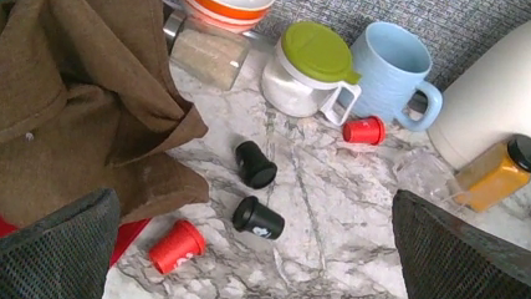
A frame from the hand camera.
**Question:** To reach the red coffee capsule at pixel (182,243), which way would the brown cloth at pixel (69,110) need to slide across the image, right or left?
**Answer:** right

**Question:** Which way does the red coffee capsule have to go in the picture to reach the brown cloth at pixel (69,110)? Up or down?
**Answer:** up

